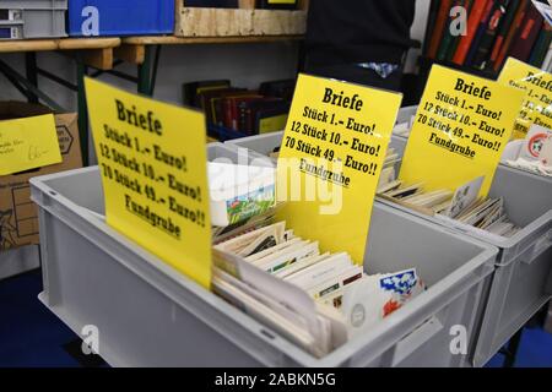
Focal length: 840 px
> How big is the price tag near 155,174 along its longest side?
It comes to about 26.2 cm.
